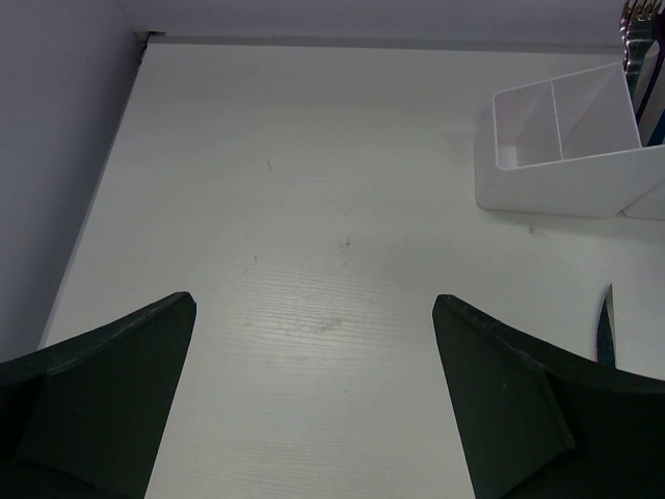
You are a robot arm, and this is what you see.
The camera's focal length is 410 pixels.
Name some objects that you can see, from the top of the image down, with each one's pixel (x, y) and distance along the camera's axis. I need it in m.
- silver metal fork: [641, 26], 0.331 m
- dark blue utensil: [658, 136], 0.341 m
- knife: [605, 329], 0.371 m

